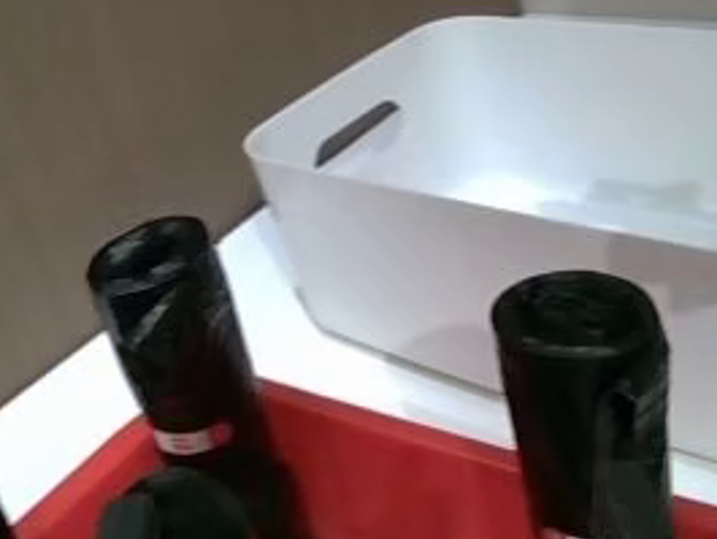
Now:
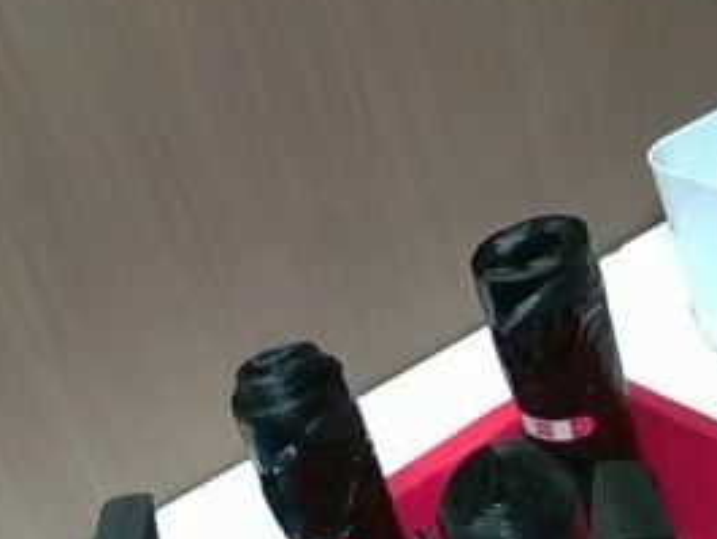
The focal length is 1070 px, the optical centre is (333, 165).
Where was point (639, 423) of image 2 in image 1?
[274, 420]
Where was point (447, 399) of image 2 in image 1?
[65, 430]
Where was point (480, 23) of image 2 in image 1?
[58, 20]
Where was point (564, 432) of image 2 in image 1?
[202, 443]
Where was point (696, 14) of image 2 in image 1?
[273, 4]
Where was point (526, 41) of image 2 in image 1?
[108, 38]
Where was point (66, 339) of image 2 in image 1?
out of view
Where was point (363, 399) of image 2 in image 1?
out of view
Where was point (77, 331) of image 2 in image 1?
out of view
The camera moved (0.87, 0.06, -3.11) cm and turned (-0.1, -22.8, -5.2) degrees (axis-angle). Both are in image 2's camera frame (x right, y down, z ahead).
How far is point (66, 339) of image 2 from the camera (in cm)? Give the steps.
In image 1: out of view, so can't triangulate
Estimated depth ≈ 55.2 cm
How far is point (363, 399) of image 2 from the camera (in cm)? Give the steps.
In image 1: out of view, so can't triangulate
Estimated depth ≈ 64.2 cm
